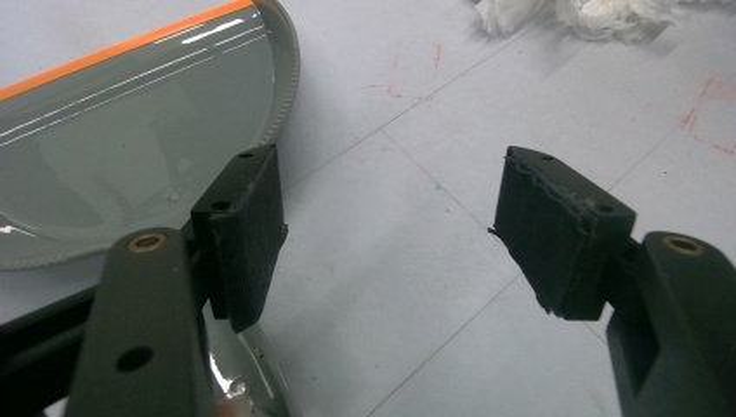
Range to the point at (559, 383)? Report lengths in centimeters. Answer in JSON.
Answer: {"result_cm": 13.1}
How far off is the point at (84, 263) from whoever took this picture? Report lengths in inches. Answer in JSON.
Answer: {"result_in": 6.1}
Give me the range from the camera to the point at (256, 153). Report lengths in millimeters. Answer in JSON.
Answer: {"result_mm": 103}
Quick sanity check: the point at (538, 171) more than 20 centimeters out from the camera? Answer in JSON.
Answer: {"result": false}
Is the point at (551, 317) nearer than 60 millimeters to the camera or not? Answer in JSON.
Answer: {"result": false}
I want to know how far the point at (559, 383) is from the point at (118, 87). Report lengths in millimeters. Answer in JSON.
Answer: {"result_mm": 246}
